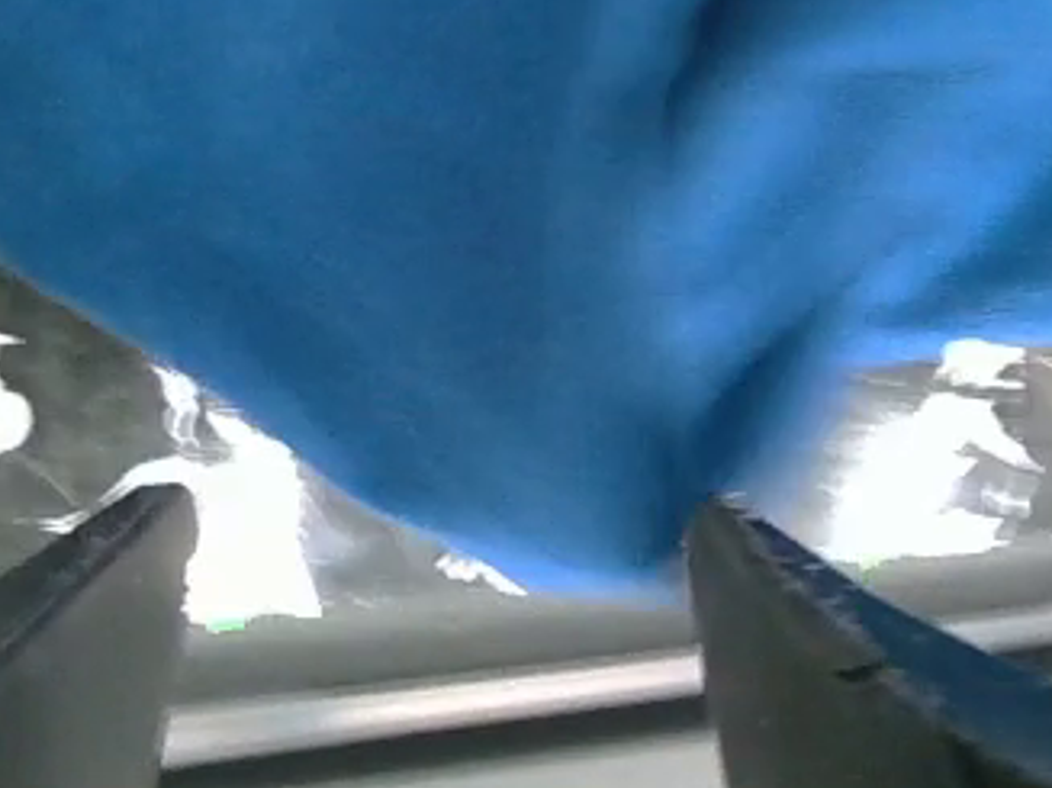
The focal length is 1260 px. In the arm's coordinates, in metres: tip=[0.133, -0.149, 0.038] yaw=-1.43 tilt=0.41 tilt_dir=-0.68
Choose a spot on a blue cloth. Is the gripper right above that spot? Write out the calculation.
Blue cloth: pixel (548, 59)
Where the gripper would land: (386, 404)
Offset right in the picture ≈ 0.021 m
Offset up in the picture ≈ 0.047 m
Picture right, in the arm's axes = (cos(yaw), sin(yaw)) = (cos(-1.43), sin(-1.43)) = (0.140, -0.990)
Picture up, in the arm's axes = (-sin(yaw), cos(yaw)) = (0.990, 0.140)
Move = offset right × picture right + offset up × picture up = 0.021 × (0.140, -0.990) + 0.047 × (0.990, 0.140) = (0.049, -0.014) m
Goal = tip + move = (0.133, -0.149) + (0.049, -0.014) = (0.182, -0.163) m
Distance to move = √(0.049² + (-0.014)²) = 0.051 m
Lined up (within 0.02 m)? 0.051 ≥ 0.02, so no
